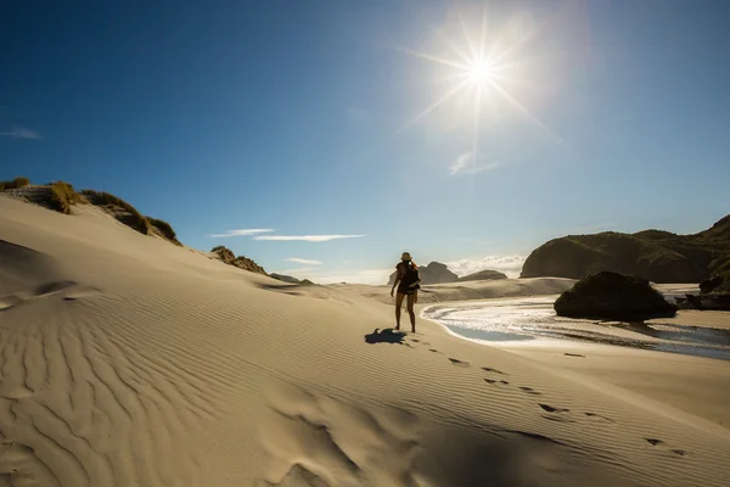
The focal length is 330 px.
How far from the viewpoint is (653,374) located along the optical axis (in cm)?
712

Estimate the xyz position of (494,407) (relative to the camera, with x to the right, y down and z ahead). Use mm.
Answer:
(1518, 1918, 3848)

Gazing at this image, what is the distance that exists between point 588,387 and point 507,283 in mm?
43245

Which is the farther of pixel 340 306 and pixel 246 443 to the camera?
pixel 340 306

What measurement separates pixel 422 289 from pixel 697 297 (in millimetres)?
25812

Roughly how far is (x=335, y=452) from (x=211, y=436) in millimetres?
1065

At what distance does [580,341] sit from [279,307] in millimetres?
10461

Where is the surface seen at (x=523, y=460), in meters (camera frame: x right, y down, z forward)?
(1.40, 1.91, 2.89)

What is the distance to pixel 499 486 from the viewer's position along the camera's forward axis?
8.58 feet

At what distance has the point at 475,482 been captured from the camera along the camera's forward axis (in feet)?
8.72

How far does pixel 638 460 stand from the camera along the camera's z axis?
9.95 feet

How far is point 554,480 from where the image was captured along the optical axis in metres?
2.68

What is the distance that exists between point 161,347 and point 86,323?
1258 millimetres

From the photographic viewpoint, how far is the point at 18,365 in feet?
11.4

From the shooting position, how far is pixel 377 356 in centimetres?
530

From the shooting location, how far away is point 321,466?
2.66 m

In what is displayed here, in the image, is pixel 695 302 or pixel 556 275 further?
pixel 556 275

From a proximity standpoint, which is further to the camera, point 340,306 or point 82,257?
point 340,306

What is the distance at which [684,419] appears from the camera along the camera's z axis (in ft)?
14.6

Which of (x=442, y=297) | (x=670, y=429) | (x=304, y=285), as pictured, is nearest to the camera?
(x=670, y=429)

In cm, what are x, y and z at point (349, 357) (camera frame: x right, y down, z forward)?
(-23, 174, 502)

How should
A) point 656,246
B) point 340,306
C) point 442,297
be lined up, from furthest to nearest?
point 656,246 > point 442,297 > point 340,306

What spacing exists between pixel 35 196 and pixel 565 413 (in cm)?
1828
